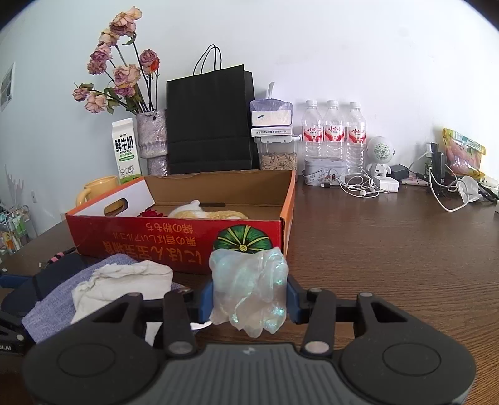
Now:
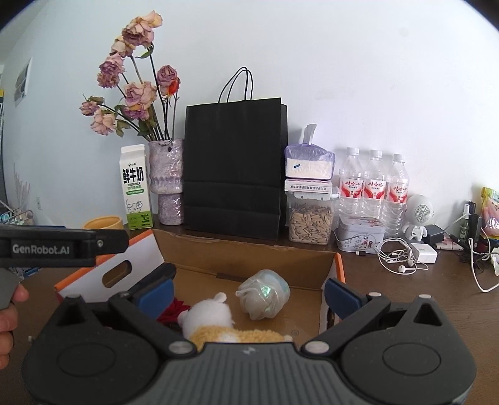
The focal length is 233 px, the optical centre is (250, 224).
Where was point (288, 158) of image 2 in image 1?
[253, 111]
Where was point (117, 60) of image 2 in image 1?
[105, 49]
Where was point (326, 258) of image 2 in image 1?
[285, 175]
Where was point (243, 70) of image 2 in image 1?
[212, 47]
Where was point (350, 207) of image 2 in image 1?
[314, 150]
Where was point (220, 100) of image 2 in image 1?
[194, 73]
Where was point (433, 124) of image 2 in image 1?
[386, 75]
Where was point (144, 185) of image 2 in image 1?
[134, 151]
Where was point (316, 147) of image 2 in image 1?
[275, 99]
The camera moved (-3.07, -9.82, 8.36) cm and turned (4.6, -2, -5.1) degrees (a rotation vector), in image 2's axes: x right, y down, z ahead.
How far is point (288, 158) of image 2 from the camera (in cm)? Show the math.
In image 1: (253, 111)
Lens distortion: too large to triangulate
Depth by eye ≈ 46.2 cm
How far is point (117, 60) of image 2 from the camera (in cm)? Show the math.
In image 1: (105, 49)
Lens distortion: too large to triangulate
Depth by eye ≈ 37.6 cm
